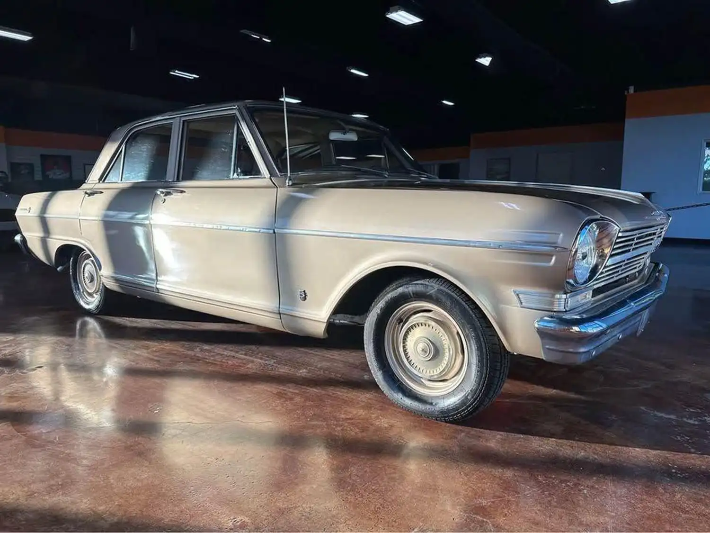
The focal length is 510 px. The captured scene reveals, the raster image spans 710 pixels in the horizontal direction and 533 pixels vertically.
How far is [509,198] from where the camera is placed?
226 centimetres

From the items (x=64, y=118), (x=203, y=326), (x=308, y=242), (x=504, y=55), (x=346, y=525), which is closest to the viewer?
(x=346, y=525)

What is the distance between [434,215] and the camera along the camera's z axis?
2.40 m

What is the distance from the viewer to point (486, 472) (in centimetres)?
211

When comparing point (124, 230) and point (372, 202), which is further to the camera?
point (124, 230)

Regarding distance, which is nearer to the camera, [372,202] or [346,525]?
[346,525]

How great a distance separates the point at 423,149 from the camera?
83.0ft

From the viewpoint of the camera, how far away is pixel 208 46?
32.1 ft

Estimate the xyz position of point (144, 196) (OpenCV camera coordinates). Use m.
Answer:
(-1.57, -0.52, 3.80)

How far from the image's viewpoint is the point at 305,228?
2793mm

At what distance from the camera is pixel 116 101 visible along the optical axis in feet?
50.1

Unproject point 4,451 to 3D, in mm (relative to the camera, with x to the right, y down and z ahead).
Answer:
(-1552, 816, 2254)

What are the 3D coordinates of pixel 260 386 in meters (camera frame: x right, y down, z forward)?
(-0.56, 0.71, 3.00)

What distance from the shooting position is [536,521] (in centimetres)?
179

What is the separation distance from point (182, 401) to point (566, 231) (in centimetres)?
213

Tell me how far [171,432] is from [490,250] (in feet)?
5.62

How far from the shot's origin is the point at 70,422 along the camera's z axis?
8.32 ft

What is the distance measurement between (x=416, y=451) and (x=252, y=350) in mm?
1743

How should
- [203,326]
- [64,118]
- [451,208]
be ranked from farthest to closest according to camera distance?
[64,118] > [203,326] > [451,208]

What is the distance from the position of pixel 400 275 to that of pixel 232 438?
3.78 feet

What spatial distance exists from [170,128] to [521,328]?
9.63ft

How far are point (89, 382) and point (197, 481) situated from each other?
141 centimetres

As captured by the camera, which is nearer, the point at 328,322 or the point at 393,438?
the point at 393,438
